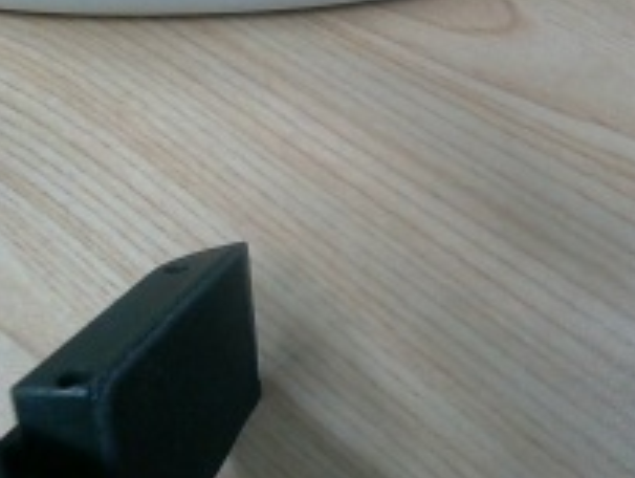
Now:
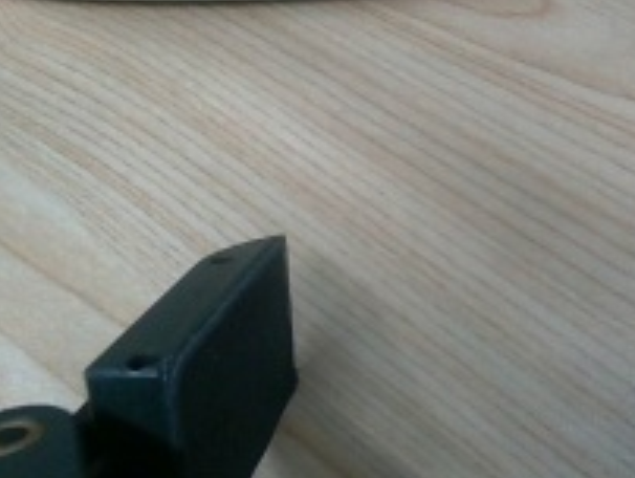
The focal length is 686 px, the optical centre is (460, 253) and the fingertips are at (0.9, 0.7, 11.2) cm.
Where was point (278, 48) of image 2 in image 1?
[230, 67]
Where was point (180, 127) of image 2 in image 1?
[124, 151]
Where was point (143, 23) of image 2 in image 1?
[90, 39]
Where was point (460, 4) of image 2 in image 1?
[423, 20]
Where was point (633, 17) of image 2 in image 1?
[604, 34]
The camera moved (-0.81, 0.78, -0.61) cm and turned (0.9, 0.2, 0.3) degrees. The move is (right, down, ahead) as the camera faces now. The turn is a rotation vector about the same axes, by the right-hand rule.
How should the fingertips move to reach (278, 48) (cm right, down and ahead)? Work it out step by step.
Same point in image 1: (230, 67)
Lens distortion: small
With the camera's turn undone = (230, 67) rotated by (-0.9, -0.2, -0.3) degrees = (227, 80)
Shift in x = 227 - 278 = -51 px
Pixels from centre = 227 - 460 = -233 px
Depth = (focal length * move right - pixels from centre * move ahead) / shift = (686 * (-0.81) - (-233) * (-0.61)) / (-51) = (-555.66 - 142.13) / (-51) = -697.79 / (-51) = 13.7 cm
Right of the camera = (x - centre x) * depth / focal length = (278 - 460) * 13.7 / 686 = -3.6 cm
Down from the camera = (y - centre y) * depth / focal length = (48 - 253) * 13.7 / 686 = -4.1 cm
Offset = (right, down, depth) - fingertips = (-3.6, -4.1, 13.7) - (0.9, 0.7, 11.2) = (-4.5, -4.8, 2.5) cm
Between the fingers? no
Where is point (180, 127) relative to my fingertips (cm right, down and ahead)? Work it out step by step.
Same point in image 1: (124, 151)
Lens distortion: small
With the camera's turn undone = (124, 151) rotated by (-0.9, -0.2, -0.3) degrees = (121, 164)
Shift in x = 121 - 180 = -59 px
Pixels from centre = 121 - 460 = -339 px
Depth = (focal length * move right - pixels from centre * move ahead) / shift = (686 * (-0.81) - (-339) * (-0.61)) / (-59) = (-555.66 - 206.79) / (-59) = -762.45 / (-59) = 12.9 cm
Right of the camera = (x - centre x) * depth / focal length = (180 - 460) * 12.9 / 686 = -5.3 cm
Down from the camera = (y - centre y) * depth / focal length = (127 - 253) * 12.9 / 686 = -2.4 cm
Offset = (right, down, depth) - fingertips = (-5.3, -2.4, 12.9) - (0.9, 0.7, 11.2) = (-6.2, -3.1, 1.7) cm
Between the fingers? no
